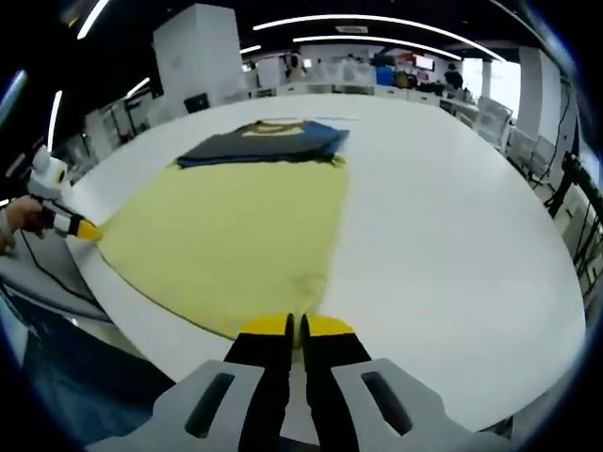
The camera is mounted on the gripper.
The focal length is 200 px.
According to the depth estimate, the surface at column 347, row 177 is 233 millimeters from the camera.
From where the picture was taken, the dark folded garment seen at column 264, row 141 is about 353 millimeters away.
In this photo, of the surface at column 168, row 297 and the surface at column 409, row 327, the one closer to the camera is the surface at column 409, row 327.
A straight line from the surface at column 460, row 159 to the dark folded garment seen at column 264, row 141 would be 379 millimeters long.
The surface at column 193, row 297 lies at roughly 134 millimeters from the camera.
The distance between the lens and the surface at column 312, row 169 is 256 millimeters.
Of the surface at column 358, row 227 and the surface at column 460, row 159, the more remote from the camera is the surface at column 460, row 159.
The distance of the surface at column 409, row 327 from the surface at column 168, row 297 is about 181 millimeters.
